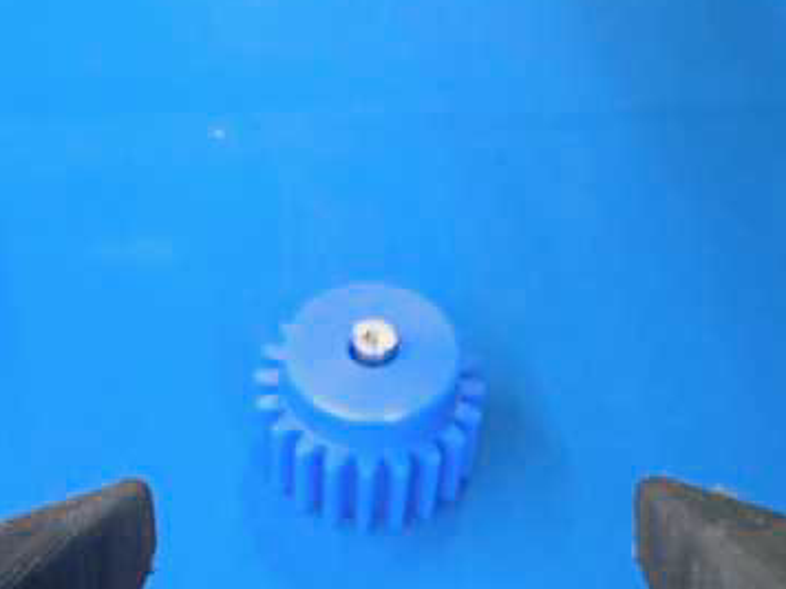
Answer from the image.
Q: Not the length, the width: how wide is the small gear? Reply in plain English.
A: In reality, the small gear is 6.1 cm wide.
